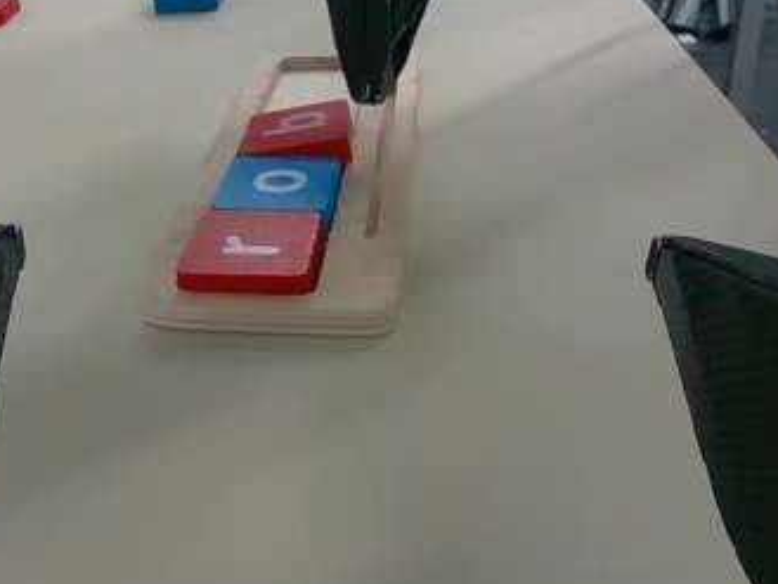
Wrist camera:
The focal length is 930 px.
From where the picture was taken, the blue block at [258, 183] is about 225 millimeters away.
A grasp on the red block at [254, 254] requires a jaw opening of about 31 millimeters.
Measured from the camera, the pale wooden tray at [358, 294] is 196 millimeters away.
